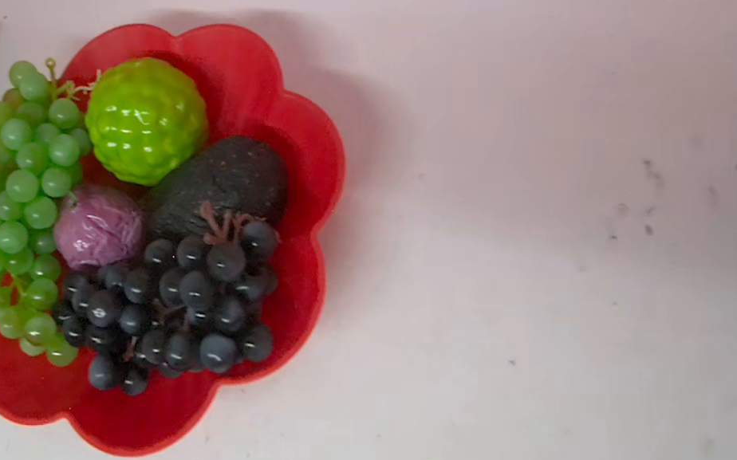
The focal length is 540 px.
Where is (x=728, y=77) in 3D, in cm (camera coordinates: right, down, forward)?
(19.4, -8.2, 36.6)

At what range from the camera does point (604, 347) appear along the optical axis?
1.045 ft

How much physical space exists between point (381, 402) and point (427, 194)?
4.65 inches

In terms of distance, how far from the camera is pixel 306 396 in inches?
12.23

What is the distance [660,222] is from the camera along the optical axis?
0.339 meters

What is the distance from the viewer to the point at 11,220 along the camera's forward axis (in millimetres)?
287

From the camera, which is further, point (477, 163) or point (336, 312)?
point (477, 163)

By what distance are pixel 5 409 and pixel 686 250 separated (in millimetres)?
373

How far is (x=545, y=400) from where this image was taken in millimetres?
310

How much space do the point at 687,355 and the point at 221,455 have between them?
0.243 m

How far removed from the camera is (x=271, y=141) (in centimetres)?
33.4

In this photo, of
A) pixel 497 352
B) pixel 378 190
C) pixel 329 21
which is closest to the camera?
pixel 497 352

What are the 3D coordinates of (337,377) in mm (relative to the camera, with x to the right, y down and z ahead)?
(-21, 78, 314)

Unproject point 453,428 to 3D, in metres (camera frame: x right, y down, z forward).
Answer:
(0.039, 0.096, 0.306)

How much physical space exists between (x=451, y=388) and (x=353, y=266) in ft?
0.266

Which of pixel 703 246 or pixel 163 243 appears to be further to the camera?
pixel 703 246

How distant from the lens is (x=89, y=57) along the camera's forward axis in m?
0.341

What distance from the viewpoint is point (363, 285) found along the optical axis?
0.331m

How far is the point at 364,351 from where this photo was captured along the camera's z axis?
31.9 centimetres

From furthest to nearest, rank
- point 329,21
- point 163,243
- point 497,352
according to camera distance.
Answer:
point 329,21 → point 497,352 → point 163,243

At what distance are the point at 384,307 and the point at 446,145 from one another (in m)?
0.104

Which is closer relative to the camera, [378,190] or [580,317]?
[580,317]

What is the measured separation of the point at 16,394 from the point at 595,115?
0.372m
